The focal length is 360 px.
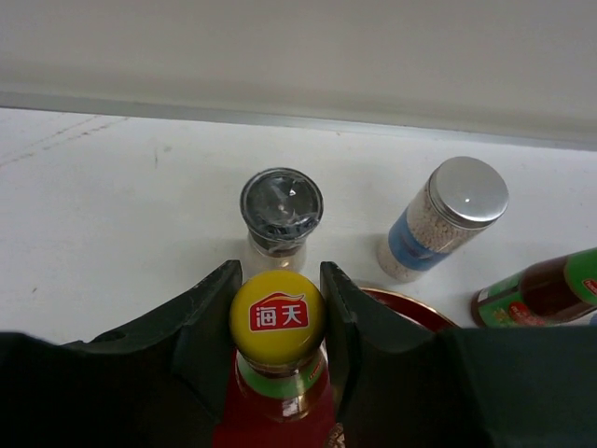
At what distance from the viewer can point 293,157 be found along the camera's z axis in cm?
45.0

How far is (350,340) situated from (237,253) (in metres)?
0.326

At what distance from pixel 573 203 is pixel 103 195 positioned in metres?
0.575

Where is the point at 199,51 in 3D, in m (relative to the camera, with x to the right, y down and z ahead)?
(-0.104, -0.200, 0.407)

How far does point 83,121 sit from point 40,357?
1.608 feet

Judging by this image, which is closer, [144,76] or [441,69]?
[441,69]

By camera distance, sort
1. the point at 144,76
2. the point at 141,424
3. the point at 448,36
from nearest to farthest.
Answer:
1. the point at 141,424
2. the point at 448,36
3. the point at 144,76

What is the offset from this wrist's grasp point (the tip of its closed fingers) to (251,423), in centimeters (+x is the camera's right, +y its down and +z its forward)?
(-3.1, 15.5, 17.1)

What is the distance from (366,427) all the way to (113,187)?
0.415 m

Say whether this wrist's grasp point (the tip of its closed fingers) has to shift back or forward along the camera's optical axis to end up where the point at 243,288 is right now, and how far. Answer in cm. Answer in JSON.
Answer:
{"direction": "back", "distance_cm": 2.4}

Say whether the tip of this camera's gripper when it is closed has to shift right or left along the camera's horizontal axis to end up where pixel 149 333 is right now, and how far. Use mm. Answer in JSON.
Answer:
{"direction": "left", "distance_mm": 25}

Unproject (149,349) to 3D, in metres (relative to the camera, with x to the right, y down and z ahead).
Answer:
(-0.024, 0.020, 0.060)

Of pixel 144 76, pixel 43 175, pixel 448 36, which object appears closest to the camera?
pixel 448 36

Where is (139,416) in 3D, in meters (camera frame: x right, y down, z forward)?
(-0.025, 0.031, 0.059)

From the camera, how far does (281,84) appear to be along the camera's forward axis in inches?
17.94

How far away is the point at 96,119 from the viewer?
448 mm

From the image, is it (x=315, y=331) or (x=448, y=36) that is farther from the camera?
(x=448, y=36)

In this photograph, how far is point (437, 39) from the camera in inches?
14.92

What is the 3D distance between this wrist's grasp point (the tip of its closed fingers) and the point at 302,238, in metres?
0.117

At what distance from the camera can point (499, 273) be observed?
0.409m

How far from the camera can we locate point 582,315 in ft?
0.924

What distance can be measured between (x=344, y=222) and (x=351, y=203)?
0.091 feet

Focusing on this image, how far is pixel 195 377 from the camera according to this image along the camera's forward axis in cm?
8.2

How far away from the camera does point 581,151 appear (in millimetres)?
499

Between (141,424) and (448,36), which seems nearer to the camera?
(141,424)

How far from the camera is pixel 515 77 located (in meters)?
0.421

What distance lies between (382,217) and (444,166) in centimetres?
15.2
